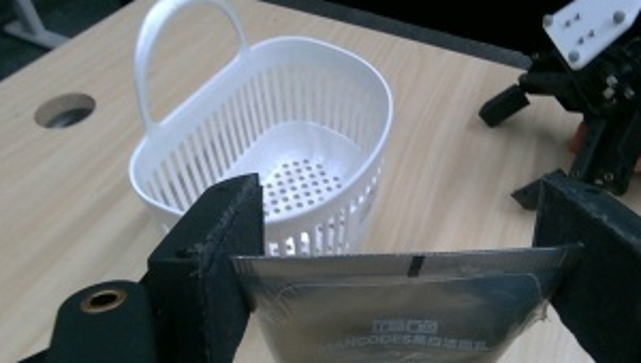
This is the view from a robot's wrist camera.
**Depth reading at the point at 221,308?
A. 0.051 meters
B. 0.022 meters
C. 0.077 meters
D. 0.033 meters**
C

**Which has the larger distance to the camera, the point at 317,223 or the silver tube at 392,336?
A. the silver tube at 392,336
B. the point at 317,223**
B

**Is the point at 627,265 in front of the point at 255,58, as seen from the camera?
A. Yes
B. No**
A

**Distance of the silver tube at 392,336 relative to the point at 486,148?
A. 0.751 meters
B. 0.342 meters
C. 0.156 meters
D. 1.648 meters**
B

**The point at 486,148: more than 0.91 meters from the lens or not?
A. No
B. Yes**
A

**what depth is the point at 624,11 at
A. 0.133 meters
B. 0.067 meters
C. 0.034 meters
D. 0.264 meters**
D

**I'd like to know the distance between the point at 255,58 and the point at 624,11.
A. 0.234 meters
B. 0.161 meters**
A

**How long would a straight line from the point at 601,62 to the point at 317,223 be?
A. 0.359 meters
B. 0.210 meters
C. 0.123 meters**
B

